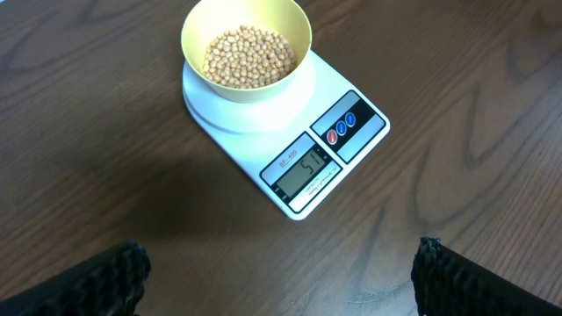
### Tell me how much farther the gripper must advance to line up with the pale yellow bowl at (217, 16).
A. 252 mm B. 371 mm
A

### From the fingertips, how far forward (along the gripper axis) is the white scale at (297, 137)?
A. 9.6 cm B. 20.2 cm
B

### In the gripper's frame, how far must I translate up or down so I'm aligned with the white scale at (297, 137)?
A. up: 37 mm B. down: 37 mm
B

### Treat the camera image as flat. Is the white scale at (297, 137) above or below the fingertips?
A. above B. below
A

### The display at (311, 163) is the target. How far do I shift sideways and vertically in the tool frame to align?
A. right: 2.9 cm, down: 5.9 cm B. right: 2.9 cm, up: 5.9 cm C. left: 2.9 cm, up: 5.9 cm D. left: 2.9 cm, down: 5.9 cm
A

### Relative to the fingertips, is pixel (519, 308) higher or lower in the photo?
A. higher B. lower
B

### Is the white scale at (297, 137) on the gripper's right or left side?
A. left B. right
B

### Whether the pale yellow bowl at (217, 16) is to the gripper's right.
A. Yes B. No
B

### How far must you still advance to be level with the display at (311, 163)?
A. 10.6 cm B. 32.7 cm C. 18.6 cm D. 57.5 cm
C

